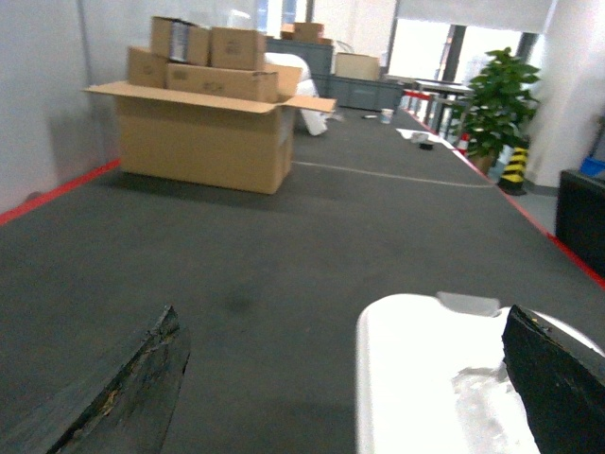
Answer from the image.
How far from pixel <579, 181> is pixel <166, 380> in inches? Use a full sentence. The 3D distance between pixel <166, 380> and pixel <579, 181> comes to 44.8 in.
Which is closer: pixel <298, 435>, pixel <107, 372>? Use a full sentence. Out of pixel <298, 435> and pixel <107, 372>, closest to the camera is pixel <107, 372>.
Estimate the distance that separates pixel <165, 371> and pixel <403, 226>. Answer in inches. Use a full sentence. From pixel <165, 371> to pixel <403, 226> it is 36.9 in.
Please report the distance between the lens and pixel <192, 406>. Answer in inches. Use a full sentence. Pixel <192, 406> sits 17.6 in from the camera.
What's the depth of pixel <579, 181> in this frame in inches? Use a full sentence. The z-distance from the camera to pixel <579, 181> is 37.6 in.
